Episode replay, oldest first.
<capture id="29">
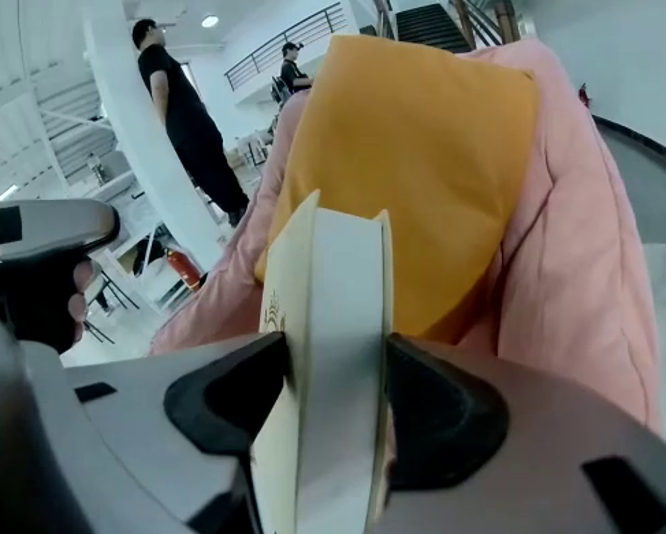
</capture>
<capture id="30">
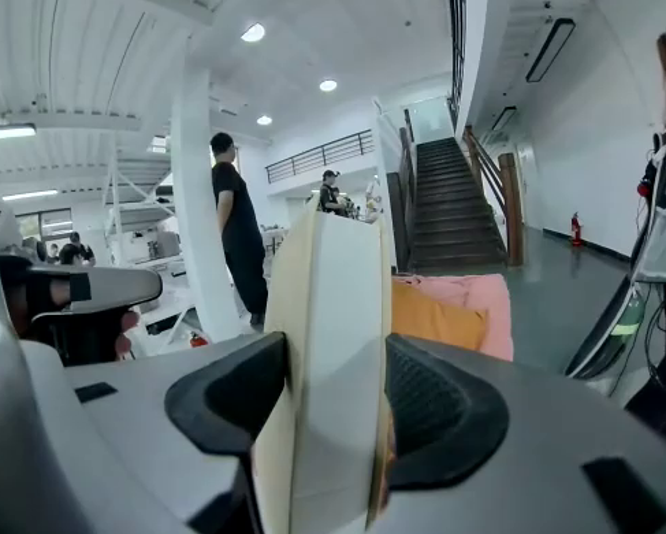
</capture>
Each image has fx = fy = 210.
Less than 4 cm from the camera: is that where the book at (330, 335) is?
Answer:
no
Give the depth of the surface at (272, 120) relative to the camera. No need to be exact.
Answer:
595 cm
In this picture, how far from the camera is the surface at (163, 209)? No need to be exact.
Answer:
130 cm
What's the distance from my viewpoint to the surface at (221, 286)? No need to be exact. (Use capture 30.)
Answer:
152 cm
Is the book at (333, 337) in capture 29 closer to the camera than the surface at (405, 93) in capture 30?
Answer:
yes
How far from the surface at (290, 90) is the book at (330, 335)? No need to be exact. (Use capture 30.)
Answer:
683 cm
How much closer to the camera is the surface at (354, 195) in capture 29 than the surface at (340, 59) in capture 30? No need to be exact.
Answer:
333 cm
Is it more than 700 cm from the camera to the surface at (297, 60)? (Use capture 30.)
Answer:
no
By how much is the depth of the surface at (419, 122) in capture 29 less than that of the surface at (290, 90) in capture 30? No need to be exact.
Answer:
437 cm
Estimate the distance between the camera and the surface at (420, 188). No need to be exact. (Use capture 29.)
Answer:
23 cm
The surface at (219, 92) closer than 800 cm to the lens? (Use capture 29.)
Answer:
yes
